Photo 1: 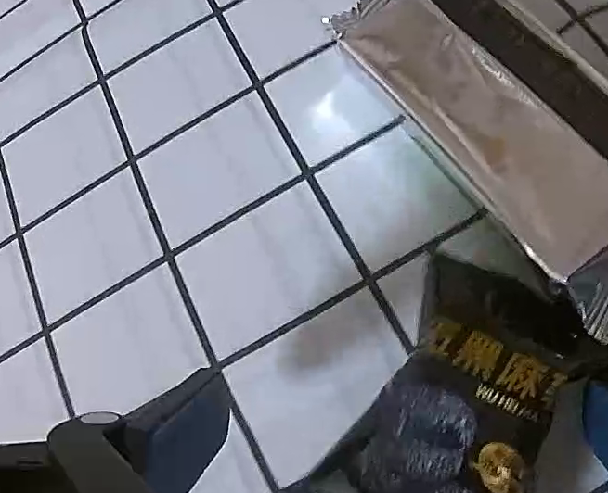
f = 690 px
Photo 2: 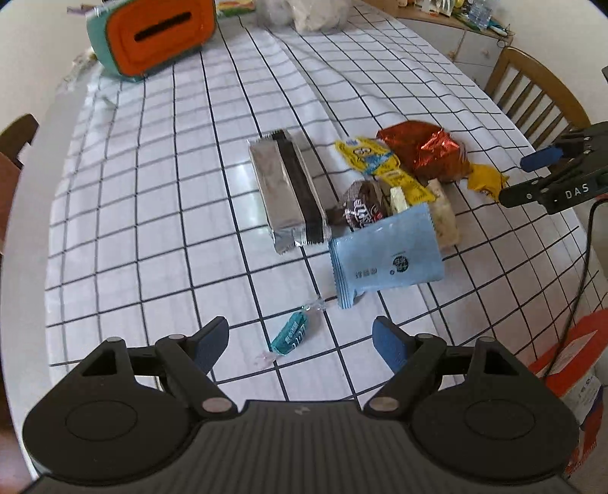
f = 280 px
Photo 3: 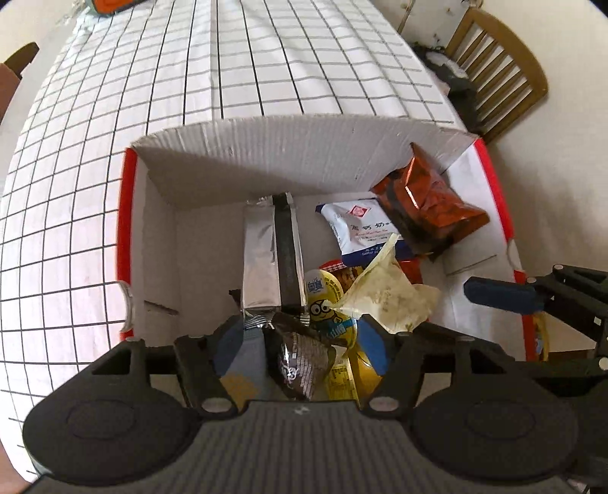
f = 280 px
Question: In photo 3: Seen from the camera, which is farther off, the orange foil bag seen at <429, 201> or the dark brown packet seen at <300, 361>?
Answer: The orange foil bag is the more distant one.

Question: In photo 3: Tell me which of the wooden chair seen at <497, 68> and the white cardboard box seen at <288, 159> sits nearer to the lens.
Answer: Should be the white cardboard box.

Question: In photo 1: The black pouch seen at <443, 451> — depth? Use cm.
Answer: Roughly 13.4 centimeters.

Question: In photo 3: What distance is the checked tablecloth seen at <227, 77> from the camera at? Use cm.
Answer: 31.3 centimeters or so.

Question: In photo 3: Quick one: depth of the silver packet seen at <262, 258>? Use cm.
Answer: 21.5 centimeters or so.

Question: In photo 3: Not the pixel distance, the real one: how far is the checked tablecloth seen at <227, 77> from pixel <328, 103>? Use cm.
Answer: Just about 13.8 centimeters.

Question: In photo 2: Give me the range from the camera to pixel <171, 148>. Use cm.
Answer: The depth is 27.5 centimeters.

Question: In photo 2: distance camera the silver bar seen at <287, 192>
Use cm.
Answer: The depth is 22.9 centimeters.

